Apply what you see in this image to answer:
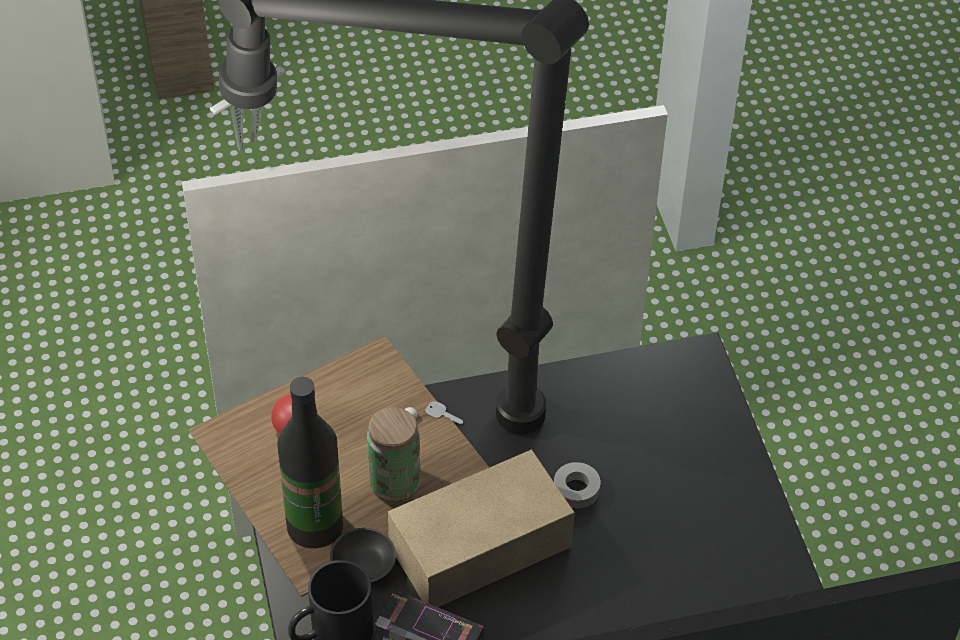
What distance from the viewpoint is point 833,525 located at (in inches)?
139.10

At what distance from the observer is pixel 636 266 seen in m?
3.178

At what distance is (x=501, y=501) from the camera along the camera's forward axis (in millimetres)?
2517

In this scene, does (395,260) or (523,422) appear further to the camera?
(395,260)

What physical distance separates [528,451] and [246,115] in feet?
6.037

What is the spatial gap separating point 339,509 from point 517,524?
0.238m

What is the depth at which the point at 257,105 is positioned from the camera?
255.6 centimetres

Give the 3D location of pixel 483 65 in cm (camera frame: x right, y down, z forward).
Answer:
(0.8, -56.9, 431.7)

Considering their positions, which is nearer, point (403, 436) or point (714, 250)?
point (403, 436)

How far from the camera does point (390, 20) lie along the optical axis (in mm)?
2273

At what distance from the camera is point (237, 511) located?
11.272ft

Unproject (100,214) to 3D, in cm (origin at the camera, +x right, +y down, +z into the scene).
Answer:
(-78.8, -21.9, 401.0)

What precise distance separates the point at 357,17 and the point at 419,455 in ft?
2.002

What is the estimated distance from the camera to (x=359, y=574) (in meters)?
2.437

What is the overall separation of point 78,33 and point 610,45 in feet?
4.086

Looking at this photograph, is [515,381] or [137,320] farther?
[137,320]

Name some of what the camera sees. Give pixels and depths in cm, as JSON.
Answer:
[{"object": "jar", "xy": [394, 454], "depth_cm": 253.0}, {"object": "bottle", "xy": [309, 472], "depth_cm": 243.1}]

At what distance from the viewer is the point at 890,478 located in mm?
3603
